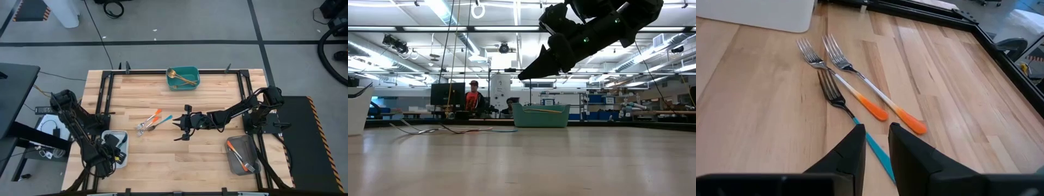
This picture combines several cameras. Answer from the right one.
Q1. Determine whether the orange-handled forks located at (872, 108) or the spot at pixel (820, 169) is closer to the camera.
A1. spot at pixel (820, 169)

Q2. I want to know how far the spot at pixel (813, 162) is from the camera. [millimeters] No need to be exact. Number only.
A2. 202

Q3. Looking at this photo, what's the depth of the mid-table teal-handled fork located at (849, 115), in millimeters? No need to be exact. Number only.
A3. 254

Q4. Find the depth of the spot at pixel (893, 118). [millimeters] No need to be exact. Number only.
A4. 275

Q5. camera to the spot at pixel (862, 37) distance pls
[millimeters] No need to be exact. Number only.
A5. 387

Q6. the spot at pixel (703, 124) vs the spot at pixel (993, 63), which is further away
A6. spot at pixel (993, 63)

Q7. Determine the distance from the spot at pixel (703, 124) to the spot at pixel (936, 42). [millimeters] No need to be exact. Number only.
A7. 441

